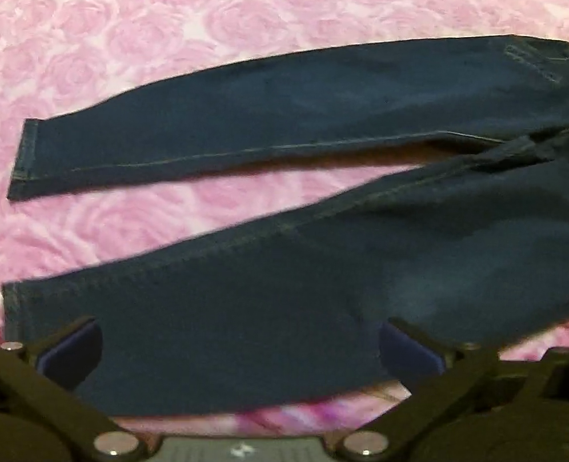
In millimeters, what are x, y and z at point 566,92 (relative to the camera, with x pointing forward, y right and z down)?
(490, 414, -197)

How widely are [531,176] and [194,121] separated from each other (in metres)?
0.408

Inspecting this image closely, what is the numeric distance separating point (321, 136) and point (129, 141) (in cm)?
22.4

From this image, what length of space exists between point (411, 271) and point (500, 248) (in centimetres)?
11.4

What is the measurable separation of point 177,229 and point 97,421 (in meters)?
0.364

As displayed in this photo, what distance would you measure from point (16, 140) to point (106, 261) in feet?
0.850

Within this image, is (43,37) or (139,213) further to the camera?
(43,37)

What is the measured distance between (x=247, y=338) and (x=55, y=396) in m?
0.323

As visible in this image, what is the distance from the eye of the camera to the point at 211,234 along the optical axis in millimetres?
417

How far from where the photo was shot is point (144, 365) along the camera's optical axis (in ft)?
1.190

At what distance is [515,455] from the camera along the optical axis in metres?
0.054

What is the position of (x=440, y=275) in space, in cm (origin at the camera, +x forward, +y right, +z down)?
(42.0, 16.4, 4.7)

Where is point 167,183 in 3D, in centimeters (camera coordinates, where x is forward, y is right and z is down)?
(44.3, -12.7, -5.1)

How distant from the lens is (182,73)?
1.756 feet

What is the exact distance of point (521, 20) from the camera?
0.599m

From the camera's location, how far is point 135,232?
0.418m

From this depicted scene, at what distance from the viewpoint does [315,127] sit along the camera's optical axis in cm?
47.0

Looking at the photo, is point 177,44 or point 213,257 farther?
point 177,44

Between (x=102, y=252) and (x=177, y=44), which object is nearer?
(x=102, y=252)

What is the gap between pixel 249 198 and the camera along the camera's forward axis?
1.432 feet

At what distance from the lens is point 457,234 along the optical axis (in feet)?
1.435
